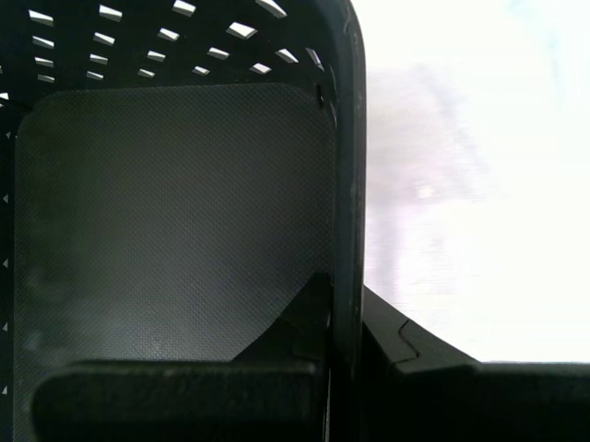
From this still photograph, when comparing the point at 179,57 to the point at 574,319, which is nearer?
the point at 179,57

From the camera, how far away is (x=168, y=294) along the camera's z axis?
167 mm

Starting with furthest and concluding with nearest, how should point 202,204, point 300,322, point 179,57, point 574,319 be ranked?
point 574,319, point 202,204, point 179,57, point 300,322

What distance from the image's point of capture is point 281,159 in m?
0.154

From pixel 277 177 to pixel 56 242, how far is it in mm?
123

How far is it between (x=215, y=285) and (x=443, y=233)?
0.124 metres

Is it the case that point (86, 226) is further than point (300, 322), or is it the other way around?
point (86, 226)

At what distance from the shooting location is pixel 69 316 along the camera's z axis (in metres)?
0.181

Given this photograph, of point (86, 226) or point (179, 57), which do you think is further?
point (86, 226)

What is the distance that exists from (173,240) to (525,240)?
0.179 m

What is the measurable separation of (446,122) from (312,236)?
108 millimetres

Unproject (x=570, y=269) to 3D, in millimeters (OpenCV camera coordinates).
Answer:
(139, 24, 184)

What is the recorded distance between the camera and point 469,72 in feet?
0.643

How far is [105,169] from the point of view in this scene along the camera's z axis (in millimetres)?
174

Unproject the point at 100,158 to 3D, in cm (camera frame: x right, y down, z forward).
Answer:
(-9.9, -3.2, 17.5)

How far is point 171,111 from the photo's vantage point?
6.50 inches

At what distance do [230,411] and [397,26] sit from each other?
223 millimetres

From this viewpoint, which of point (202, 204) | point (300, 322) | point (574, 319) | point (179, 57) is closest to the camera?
point (300, 322)

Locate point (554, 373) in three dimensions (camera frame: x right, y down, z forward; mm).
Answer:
(25, 15, 35)

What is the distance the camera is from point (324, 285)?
3.72 inches

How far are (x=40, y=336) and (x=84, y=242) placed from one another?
0.058m

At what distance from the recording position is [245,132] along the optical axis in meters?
0.157

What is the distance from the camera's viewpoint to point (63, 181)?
0.593ft
